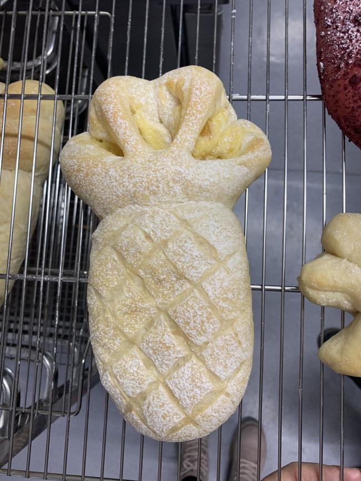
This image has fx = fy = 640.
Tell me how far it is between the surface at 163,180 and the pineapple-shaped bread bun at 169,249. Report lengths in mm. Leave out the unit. 38
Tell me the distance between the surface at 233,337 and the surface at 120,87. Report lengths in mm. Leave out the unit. 155
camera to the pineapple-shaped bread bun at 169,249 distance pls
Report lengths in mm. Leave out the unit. 347
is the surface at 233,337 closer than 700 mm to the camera Yes
